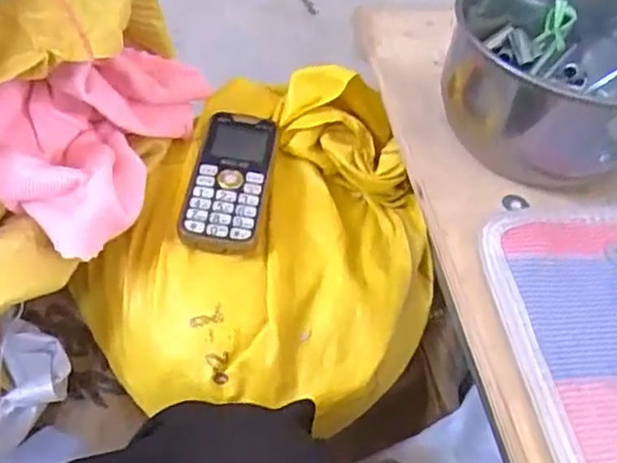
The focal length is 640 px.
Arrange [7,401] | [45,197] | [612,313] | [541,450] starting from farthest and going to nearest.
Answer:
[7,401], [45,197], [612,313], [541,450]

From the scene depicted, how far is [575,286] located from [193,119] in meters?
0.322

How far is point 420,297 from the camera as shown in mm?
492

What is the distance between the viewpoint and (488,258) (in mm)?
397

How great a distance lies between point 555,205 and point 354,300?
0.512 feet

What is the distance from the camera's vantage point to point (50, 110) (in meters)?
0.463

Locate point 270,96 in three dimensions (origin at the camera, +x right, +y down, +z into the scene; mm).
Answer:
(-33, -119, 566)

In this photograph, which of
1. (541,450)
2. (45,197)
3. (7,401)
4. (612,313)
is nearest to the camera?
(541,450)

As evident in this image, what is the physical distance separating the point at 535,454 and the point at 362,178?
0.260 m

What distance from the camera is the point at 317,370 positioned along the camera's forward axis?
1.452 ft

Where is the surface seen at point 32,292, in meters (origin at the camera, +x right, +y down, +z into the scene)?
(-0.177, 0.039, 0.410)

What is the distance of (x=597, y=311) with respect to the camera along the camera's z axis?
0.382 metres

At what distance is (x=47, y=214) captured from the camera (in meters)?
0.424

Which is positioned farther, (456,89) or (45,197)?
(456,89)

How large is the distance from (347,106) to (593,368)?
0.949 feet

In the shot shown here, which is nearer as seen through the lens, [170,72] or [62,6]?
[62,6]

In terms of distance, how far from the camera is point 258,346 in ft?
1.436

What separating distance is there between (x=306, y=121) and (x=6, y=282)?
0.259 metres

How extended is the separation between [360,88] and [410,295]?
178 mm

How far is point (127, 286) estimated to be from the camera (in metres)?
0.463

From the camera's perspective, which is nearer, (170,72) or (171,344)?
(171,344)

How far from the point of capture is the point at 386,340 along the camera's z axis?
460 millimetres

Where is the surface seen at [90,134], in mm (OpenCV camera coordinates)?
(-164, -73, 483)
